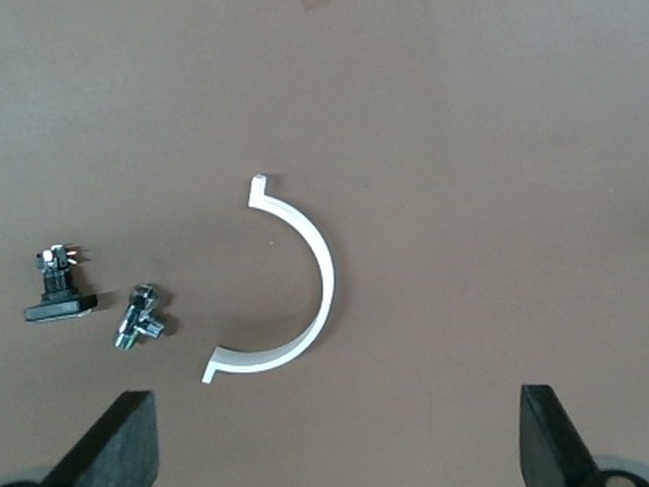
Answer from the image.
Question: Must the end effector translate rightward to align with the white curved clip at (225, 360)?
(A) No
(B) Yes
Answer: (A)

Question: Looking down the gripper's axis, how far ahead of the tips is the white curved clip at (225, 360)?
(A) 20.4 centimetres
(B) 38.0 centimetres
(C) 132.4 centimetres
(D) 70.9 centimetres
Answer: (B)

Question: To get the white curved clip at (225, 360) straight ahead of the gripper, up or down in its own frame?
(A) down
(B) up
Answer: (A)

